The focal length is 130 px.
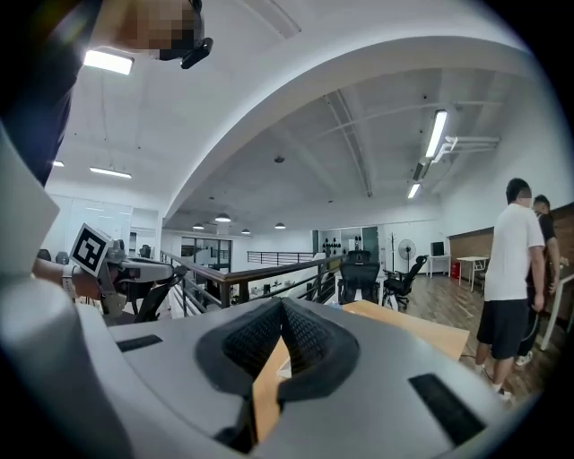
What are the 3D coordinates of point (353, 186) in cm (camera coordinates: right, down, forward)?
(241.2, -158.9, 438.4)

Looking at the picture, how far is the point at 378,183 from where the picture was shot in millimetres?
3972

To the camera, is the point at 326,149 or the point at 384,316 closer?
the point at 384,316

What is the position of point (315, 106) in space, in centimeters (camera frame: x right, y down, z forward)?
(48.8, -207.0, 175.2)

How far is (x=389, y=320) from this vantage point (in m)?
0.596

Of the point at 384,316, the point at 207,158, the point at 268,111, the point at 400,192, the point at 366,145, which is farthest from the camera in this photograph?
the point at 400,192

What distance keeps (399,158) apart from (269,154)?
3321 mm

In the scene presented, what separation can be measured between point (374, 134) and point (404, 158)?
4.245 ft

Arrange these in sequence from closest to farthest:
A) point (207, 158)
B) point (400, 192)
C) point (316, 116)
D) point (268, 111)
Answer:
1. point (268, 111)
2. point (207, 158)
3. point (316, 116)
4. point (400, 192)

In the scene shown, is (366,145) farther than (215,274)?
Yes

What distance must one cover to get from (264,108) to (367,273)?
198.6 cm

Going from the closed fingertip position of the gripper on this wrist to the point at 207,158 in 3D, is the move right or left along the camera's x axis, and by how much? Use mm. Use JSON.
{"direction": "left", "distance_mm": 837}

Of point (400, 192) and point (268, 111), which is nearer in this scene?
point (268, 111)

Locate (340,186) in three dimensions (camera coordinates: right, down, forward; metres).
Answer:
(1.930, -1.585, 4.475)

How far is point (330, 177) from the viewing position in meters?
3.978

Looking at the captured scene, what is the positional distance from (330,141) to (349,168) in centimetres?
123.1

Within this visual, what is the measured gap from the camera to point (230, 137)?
39.58 inches

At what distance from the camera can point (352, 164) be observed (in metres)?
3.254

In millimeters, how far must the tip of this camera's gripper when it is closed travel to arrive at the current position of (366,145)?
3536

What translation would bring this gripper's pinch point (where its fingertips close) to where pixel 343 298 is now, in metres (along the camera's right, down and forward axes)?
(0.803, 0.886, 1.583)

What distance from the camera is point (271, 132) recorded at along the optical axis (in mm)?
2358

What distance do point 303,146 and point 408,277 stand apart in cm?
335.6

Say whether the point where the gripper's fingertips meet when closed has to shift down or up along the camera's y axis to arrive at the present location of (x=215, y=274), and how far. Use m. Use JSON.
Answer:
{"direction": "down", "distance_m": 0.260}

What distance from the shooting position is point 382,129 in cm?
193.4

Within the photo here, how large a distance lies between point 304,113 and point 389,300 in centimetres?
351.0

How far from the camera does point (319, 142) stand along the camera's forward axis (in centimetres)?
263.0

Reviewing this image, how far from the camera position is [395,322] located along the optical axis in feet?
1.834
